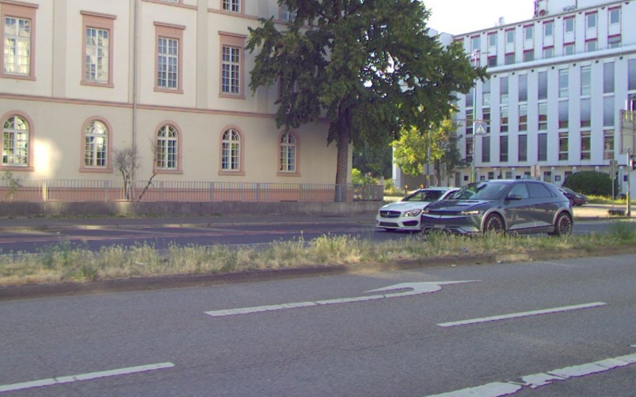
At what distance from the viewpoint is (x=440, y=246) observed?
12065 mm

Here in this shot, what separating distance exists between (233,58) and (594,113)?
2196 inches

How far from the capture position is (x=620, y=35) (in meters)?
73.1

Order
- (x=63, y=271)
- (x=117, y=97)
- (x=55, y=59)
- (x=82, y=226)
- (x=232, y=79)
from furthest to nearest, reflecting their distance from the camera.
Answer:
(x=232, y=79) > (x=117, y=97) > (x=55, y=59) > (x=82, y=226) > (x=63, y=271)

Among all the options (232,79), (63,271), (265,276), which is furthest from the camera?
(232,79)

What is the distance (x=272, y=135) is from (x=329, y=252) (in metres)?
22.5

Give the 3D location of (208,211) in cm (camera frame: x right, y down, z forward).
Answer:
(-455, 54, 2489)

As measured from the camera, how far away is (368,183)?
31.8 meters

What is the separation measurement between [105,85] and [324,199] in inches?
449

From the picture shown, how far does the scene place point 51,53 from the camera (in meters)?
24.7

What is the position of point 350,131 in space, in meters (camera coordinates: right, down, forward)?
(1.63, -3.44, 32.96)

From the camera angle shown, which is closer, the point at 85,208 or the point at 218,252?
the point at 218,252

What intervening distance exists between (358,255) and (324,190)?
2413 cm

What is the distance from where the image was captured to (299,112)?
95.2ft

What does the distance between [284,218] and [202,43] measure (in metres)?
10.7

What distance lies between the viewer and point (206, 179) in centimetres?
2969

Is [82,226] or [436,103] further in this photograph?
[436,103]

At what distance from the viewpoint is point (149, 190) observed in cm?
2781

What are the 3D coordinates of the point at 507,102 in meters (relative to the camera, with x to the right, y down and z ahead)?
(23.46, -11.74, 81.02)

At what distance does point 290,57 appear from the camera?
28.7 meters

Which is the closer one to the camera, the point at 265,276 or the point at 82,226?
the point at 265,276

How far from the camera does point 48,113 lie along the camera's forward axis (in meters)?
24.7

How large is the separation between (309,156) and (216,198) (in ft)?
30.6
